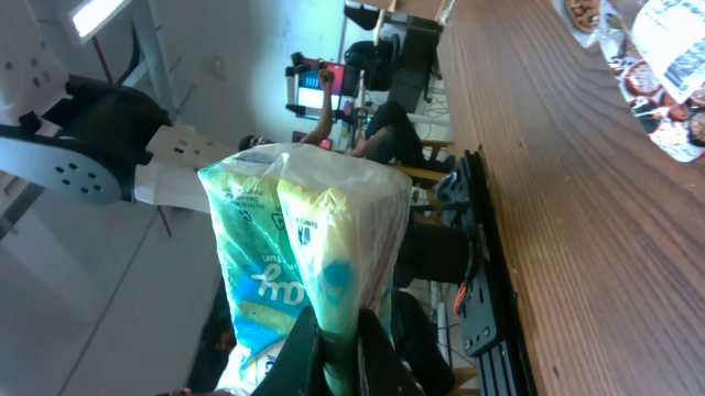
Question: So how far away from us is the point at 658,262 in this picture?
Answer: That's 0.20 meters.

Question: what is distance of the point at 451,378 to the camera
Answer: Close to 1.20 meters.

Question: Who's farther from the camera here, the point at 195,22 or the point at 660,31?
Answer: The point at 195,22 is deeper.

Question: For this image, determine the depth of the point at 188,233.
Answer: It's about 3.68 meters away.

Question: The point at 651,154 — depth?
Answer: It's roughly 0.22 meters from the lens.

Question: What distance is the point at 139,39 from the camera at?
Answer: 2.89 meters.

